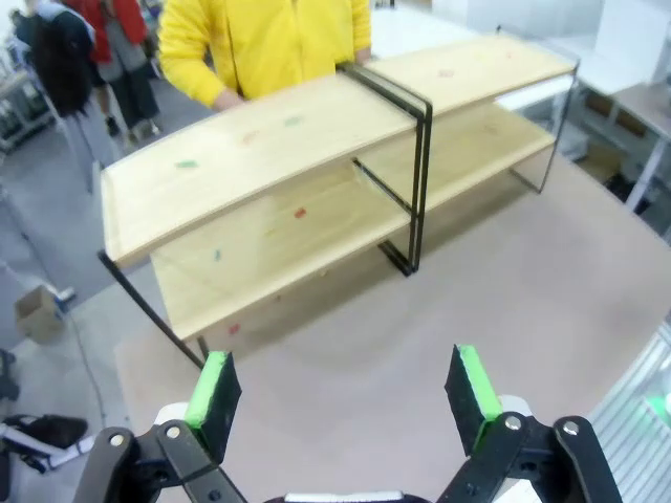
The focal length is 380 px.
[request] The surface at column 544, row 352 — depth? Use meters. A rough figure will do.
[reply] 0.59m.
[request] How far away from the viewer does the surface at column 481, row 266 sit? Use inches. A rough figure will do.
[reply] 28in.
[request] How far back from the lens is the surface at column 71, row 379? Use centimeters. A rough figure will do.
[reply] 152cm.
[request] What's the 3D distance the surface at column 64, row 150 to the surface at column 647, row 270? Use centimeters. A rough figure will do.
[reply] 423cm.
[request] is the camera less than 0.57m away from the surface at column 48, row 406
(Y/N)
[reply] N.
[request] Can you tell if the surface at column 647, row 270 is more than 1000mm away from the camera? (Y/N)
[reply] N.
